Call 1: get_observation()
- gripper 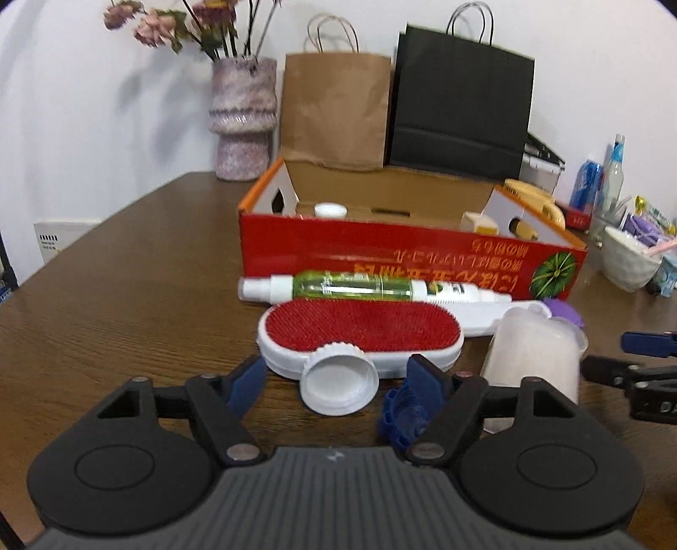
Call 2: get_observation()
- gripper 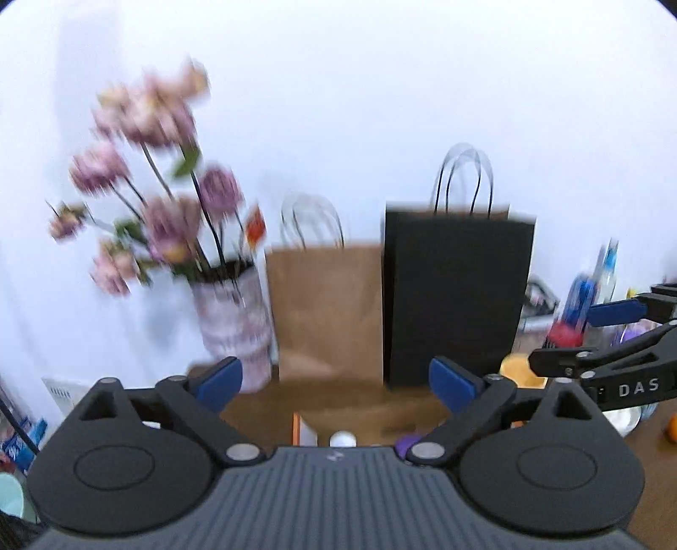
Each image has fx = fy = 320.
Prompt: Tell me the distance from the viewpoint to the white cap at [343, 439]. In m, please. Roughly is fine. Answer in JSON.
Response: {"estimate_m": 0.45}

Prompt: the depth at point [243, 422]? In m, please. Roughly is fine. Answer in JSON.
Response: {"estimate_m": 0.51}

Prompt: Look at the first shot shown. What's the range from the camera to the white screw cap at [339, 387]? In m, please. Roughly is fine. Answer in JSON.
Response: {"estimate_m": 0.16}

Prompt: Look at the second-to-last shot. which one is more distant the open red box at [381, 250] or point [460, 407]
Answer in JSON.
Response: {"estimate": "open red box at [381, 250]"}

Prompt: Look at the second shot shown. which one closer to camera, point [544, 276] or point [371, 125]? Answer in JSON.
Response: {"estimate": "point [371, 125]"}

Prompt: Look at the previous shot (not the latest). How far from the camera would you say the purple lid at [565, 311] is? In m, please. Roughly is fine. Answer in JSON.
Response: {"estimate_m": 0.24}

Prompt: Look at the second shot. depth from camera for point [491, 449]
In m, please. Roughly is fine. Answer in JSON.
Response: {"estimate_m": 0.06}

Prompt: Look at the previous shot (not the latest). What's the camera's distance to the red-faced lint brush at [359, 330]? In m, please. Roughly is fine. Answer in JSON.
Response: {"estimate_m": 0.19}

